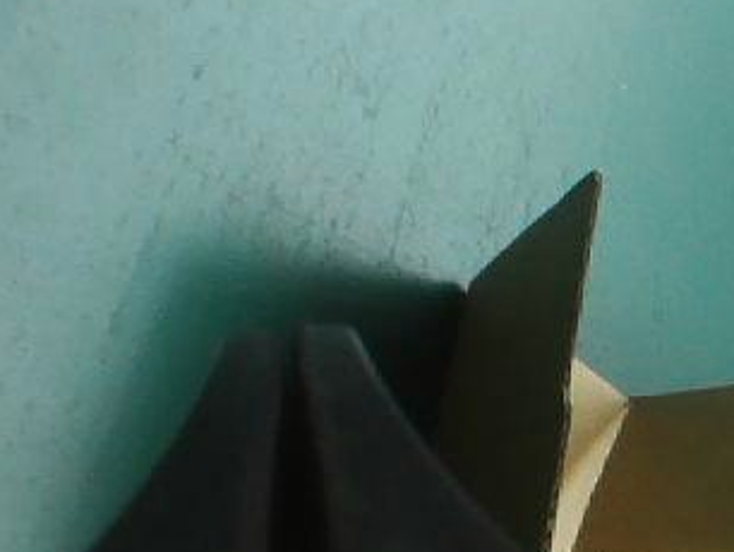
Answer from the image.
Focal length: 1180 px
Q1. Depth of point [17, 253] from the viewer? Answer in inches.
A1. The depth is 10.7 inches.

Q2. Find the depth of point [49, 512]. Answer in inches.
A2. Depth: 10.8 inches.

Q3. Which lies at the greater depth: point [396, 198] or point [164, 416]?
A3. Point [396, 198] sits farther back.

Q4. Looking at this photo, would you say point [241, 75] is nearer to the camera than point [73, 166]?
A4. Nope

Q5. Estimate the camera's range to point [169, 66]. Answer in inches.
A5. 12.3 inches, roughly.

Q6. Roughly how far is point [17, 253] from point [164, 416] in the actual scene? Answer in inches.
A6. Around 2.3 inches.

